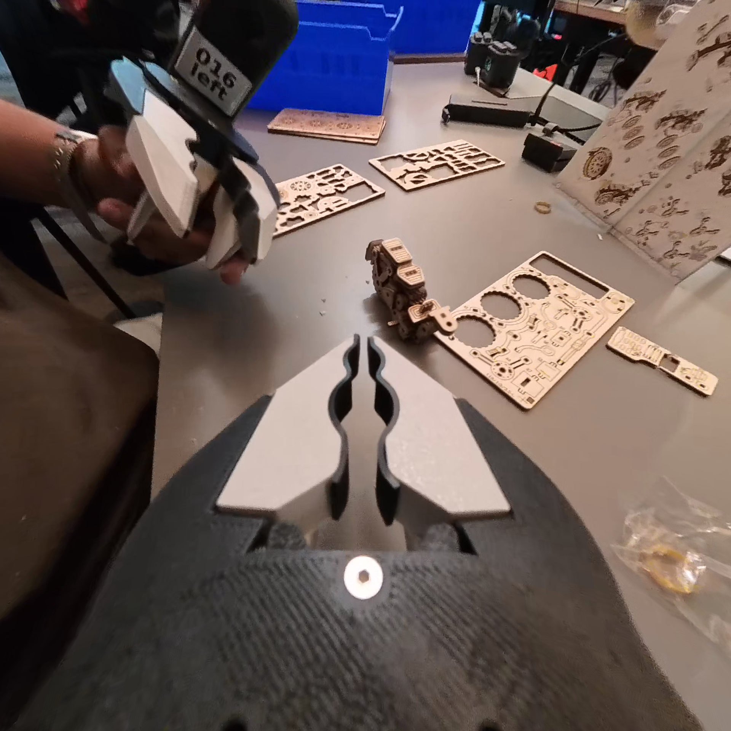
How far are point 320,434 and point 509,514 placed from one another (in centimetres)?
4.7

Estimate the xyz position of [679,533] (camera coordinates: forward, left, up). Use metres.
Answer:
(0.160, -0.164, -0.088)

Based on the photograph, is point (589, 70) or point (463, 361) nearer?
point (463, 361)

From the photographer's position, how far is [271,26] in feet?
0.60

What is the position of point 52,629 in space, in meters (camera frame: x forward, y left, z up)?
(0.139, 0.142, -0.120)

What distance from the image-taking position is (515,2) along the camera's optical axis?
1896mm

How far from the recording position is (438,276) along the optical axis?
27.9cm

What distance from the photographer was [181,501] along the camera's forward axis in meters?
0.07

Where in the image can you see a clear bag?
(680, 554)

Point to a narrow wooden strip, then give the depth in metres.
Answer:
[662,366], 0.225 metres

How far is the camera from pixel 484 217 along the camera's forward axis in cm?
34.0

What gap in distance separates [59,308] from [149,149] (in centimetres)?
19.2

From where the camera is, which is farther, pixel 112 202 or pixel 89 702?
pixel 112 202

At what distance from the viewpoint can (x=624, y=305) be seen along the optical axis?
259 millimetres

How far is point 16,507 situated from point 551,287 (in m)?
0.37

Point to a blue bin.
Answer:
(336, 59)

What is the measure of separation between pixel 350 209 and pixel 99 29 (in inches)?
41.87

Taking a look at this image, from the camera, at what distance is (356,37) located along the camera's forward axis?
1.372 ft

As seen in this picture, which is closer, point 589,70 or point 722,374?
point 722,374

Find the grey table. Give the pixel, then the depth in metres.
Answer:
(554,455), 0.185 metres

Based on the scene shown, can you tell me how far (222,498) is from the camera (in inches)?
2.58

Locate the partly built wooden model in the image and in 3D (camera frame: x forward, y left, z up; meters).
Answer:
(399, 294), at (0.220, -0.024, 0.051)
